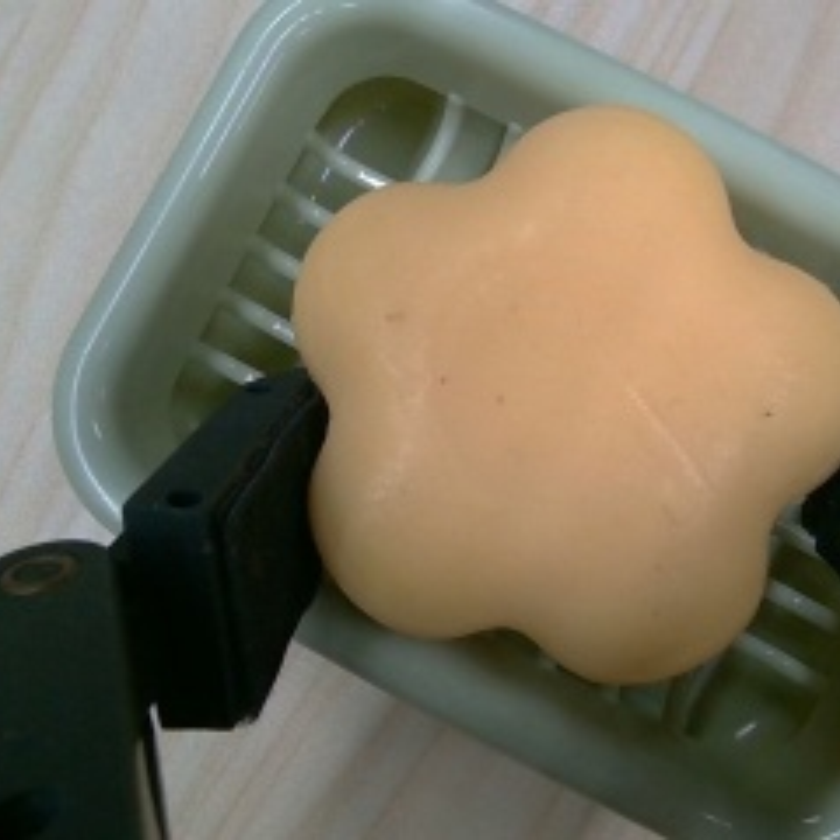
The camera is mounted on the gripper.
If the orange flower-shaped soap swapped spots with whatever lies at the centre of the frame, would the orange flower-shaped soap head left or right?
Left.
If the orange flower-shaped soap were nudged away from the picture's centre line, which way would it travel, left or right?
Right.
